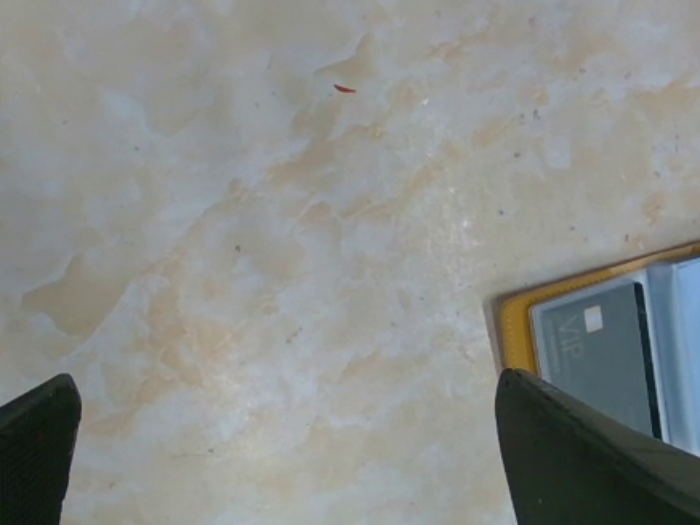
[INFO] the spot at [181, 338] z distance from camera: 11 inches
[INFO] depth to the spot at [196, 58]: 11 inches
[INFO] camera depth of the spot at [398, 66]: 12 inches
[INFO] true distance the spot at [402, 344] to the spot at [545, 215]: 3 inches
[INFO] the spot at [678, 522] ↔ the spot at [398, 66] distance: 10 inches
[INFO] extra camera distance the spot at [402, 344] compared to the spot at [678, 522]: 9 inches
[INFO] viewer distance to the spot at [241, 232]: 11 inches
[INFO] the spot at [196, 58] / the spot at [181, 338] distance: 4 inches
